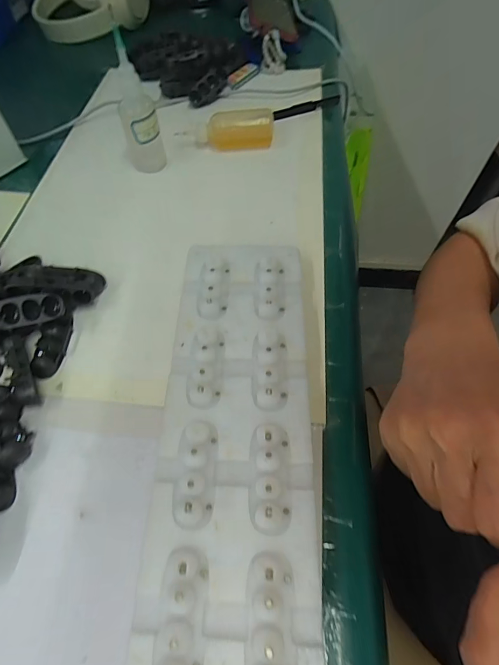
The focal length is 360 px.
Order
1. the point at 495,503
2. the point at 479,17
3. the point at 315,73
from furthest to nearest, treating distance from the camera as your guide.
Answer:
the point at 479,17 → the point at 315,73 → the point at 495,503

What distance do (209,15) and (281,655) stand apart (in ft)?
2.948

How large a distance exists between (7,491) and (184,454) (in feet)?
0.395

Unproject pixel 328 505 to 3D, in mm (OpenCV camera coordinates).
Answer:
(49, 110, 229)

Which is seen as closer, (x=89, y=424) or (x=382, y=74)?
(x=89, y=424)

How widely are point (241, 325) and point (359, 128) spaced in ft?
2.518

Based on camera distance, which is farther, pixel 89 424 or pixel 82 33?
pixel 82 33

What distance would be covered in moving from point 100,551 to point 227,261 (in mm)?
234

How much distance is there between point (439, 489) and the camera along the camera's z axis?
18.0cm

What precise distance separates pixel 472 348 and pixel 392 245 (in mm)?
1135

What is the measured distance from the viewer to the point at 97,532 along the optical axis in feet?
0.714

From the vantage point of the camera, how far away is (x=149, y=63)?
50.1cm

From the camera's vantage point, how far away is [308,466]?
0.225 meters

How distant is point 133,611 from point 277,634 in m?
0.078

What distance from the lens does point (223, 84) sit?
493 mm

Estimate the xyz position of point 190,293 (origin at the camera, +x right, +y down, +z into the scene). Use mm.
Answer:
(-50, -31, 299)

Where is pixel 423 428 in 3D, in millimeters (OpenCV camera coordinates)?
(83, 47, 177)

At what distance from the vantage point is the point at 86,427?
0.839ft

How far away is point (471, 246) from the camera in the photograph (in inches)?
12.75

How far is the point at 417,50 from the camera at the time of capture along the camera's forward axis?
86.0 cm

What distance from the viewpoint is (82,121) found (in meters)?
0.467

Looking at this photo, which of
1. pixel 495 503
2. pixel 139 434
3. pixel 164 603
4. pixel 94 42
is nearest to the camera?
pixel 495 503

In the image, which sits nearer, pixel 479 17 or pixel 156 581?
pixel 156 581
